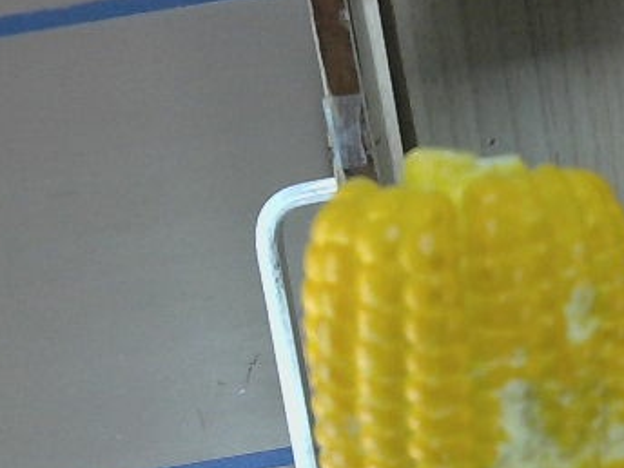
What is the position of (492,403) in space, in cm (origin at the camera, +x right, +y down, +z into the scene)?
(2.4, 2.2, 10.8)

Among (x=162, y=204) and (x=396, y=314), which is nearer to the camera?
(x=396, y=314)

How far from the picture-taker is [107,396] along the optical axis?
446mm

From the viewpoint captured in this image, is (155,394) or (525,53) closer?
(525,53)

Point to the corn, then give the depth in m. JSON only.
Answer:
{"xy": [470, 458], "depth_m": 0.109}

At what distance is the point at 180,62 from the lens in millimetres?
439

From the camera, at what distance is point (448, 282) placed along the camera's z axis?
10.8cm

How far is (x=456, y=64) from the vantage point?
30.9cm

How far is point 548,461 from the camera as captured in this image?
110mm

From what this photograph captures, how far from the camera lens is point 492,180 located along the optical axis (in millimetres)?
113

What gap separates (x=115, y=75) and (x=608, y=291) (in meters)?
0.368

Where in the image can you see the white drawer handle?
(296, 421)

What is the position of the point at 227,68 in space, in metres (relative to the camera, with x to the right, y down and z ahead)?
(-0.041, -0.082, 0.437)

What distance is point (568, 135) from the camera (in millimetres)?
304

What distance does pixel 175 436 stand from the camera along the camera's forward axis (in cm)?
44.4

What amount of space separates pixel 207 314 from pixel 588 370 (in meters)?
0.345

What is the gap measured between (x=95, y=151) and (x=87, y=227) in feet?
0.126

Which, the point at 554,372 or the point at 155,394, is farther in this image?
the point at 155,394
